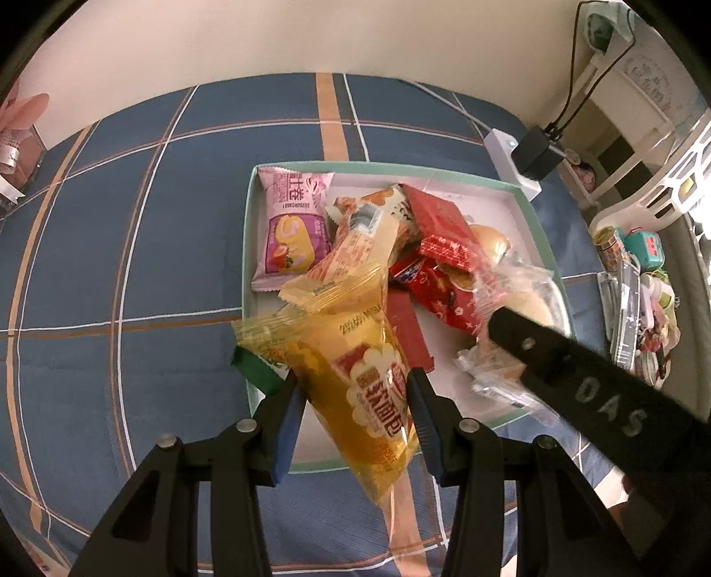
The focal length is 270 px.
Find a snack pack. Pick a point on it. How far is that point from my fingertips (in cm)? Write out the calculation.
Where the fingertips would meet: at (354, 375), depth: about 13.1 cm
Snack pack: at (297, 243), depth: about 17.7 cm
Forward = object depth - fingertip depth = 17.7 - 13.1 = 4.6 cm
Right of the fingertips: about -3.8 cm
Down from the fingertips: about -7.6 cm
Total distance = sqrt(forward^2 + right^2 + down^2) = sqrt(4.6^2 + (-3.8)^2 + (-7.6)^2) = 9.7 cm
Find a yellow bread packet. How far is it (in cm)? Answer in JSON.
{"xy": [339, 343], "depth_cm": 10.0}
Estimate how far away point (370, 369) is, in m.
0.102
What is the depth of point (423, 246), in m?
0.170
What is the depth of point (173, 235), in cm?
19.7
